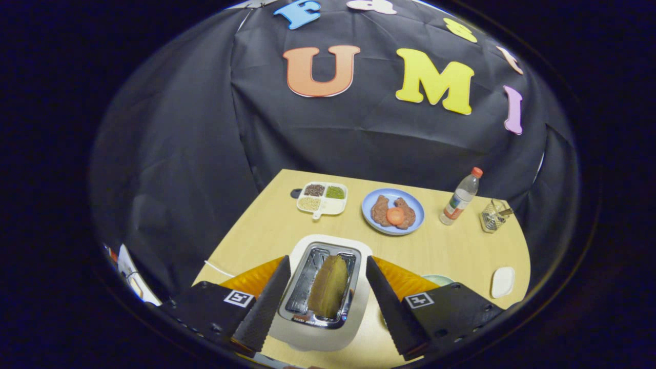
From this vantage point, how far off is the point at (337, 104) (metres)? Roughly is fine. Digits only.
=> 0.61
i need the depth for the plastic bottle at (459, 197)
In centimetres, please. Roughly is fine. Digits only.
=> 39
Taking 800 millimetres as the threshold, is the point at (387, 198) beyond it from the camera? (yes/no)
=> No
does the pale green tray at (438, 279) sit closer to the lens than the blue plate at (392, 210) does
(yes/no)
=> Yes
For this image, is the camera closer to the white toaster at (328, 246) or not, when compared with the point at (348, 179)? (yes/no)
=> Yes
